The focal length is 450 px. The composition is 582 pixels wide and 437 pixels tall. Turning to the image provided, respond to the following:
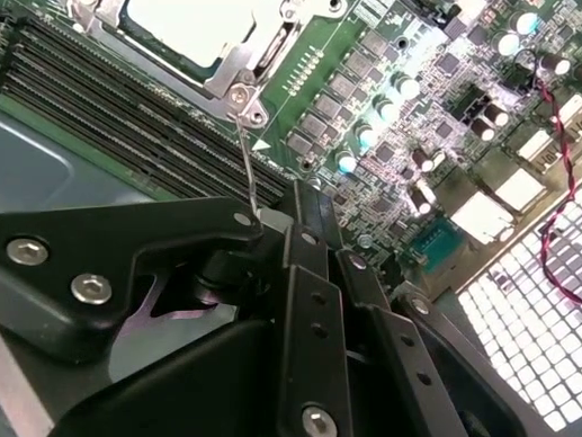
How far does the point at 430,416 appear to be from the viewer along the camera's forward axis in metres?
0.076

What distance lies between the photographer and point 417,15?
7.30 inches

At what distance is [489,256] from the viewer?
0.204 m

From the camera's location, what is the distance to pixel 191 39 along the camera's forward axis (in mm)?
180

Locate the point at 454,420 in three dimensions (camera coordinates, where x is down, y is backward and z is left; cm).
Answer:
(3.6, -7.8, -2.9)

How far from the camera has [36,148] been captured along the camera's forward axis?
19.9 cm

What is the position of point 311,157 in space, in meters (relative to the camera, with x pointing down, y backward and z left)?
(-0.029, -0.214, -0.009)

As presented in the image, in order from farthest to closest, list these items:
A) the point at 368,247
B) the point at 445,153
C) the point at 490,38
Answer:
the point at 368,247 → the point at 445,153 → the point at 490,38

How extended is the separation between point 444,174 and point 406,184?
0.018 m

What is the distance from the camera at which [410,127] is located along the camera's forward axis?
209 mm

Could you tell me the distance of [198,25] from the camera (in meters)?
0.178

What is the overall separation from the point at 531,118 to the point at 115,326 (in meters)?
0.202

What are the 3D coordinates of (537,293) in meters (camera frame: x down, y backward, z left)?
(0.029, -0.174, -0.095)

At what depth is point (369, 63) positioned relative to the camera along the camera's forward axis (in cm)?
18.8

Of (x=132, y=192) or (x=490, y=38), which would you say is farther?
(x=132, y=192)

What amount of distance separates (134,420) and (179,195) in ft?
0.555

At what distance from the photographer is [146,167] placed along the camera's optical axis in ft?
0.699

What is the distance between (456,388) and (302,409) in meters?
0.055

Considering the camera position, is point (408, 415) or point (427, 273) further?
point (427, 273)

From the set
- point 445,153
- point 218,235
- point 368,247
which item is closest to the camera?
point 218,235

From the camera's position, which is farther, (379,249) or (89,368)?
(379,249)

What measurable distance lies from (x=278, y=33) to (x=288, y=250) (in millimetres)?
109

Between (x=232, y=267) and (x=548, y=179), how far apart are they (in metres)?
0.158
